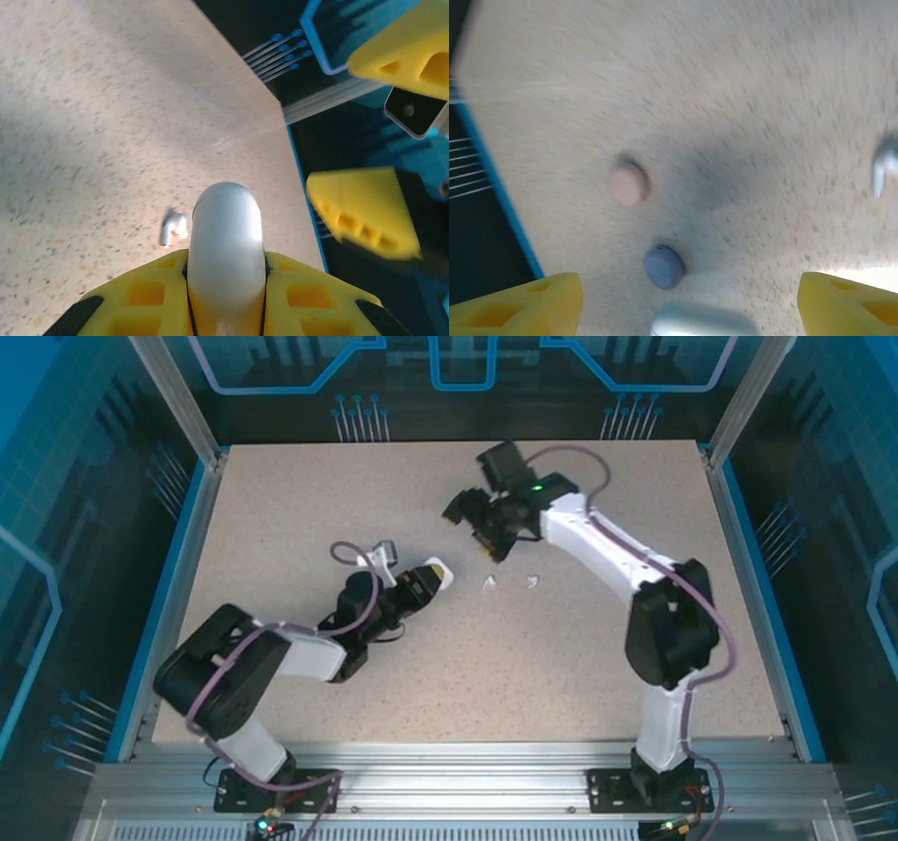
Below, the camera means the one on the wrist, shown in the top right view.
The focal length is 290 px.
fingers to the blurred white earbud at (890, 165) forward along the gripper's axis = 8.8 cm
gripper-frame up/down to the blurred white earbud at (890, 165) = Up by 0.5 cm
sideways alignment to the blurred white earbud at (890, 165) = Right by 12.0 cm
